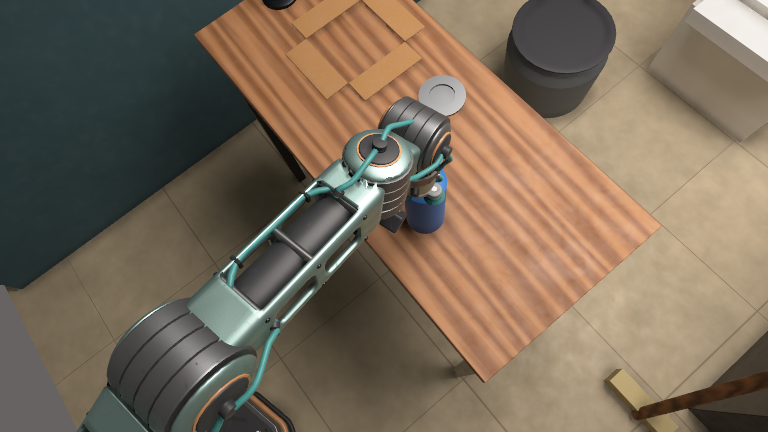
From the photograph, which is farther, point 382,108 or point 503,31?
point 503,31

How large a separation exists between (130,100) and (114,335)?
0.865m

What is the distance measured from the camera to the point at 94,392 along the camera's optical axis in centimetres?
172.8

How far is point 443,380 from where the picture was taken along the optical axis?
5.364 ft

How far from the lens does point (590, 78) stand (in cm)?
169.7

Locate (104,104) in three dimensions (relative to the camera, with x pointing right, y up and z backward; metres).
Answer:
(-0.866, 0.345, -1.502)

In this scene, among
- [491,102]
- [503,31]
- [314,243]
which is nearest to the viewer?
[314,243]

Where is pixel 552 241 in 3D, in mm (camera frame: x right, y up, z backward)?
(315, -48, -907)

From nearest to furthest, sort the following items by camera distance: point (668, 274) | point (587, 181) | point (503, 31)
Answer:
point (587, 181), point (668, 274), point (503, 31)

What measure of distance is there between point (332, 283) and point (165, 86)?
879mm

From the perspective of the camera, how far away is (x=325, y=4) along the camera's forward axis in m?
1.129

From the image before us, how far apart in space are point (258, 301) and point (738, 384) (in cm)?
122.9

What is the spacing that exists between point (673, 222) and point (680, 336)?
1.316ft

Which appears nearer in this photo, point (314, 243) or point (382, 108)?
point (314, 243)

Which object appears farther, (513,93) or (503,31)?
(503,31)

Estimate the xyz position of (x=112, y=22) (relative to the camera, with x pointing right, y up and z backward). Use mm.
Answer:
(-742, 529, -1325)

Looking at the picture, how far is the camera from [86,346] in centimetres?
178.5

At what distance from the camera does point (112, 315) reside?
181.5 cm

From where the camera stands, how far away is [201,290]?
419mm

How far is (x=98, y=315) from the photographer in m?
1.820

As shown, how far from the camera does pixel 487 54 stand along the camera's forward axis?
2037 mm

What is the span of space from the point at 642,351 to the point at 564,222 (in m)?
0.968

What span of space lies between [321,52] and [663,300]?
1395 millimetres
